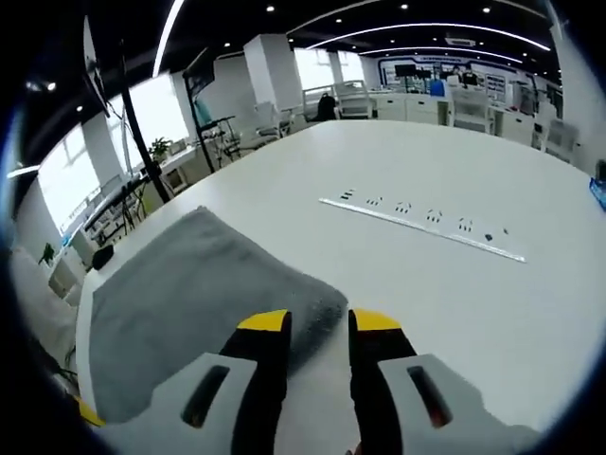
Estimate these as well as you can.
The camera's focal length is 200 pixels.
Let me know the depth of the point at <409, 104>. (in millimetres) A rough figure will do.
1865 mm
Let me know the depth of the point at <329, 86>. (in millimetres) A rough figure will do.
2307 mm
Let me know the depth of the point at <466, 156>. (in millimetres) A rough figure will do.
324 mm
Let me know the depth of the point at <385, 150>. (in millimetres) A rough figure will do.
412 mm
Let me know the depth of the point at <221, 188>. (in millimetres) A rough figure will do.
440 mm
